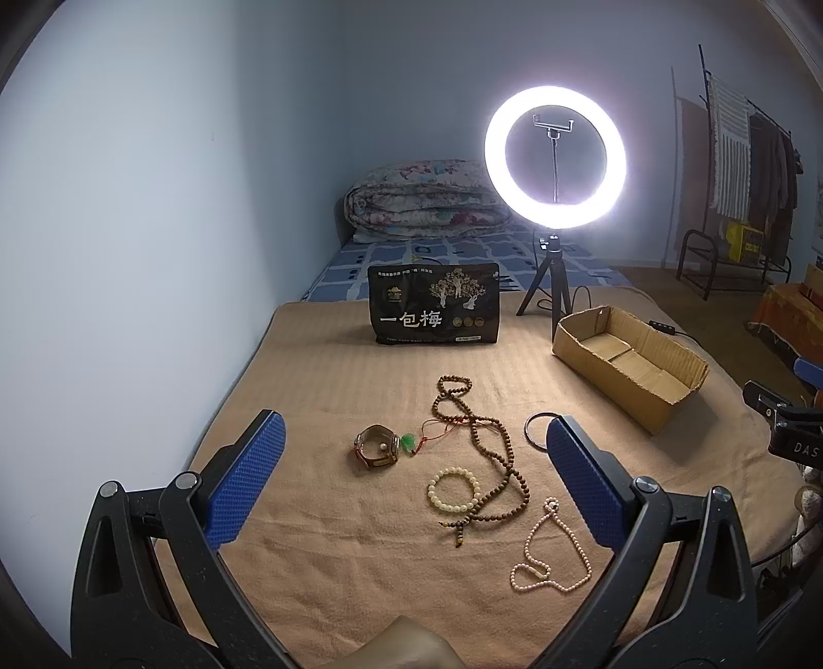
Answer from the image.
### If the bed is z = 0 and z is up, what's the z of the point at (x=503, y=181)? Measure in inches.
11.3in

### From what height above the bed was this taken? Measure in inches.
12.7in

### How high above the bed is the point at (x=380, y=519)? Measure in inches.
0.0in

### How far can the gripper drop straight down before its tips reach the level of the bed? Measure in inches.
9.0in

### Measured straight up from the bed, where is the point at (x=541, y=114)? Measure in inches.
16.5in

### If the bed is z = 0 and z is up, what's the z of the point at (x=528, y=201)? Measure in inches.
10.0in

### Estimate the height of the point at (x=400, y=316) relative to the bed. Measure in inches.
2.2in

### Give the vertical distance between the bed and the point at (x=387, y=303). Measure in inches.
3.1in

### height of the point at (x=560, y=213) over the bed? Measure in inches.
9.3in

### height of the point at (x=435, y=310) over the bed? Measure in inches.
2.5in

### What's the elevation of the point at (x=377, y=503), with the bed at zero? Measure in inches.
0.0in

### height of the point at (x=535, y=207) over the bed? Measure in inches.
9.6in

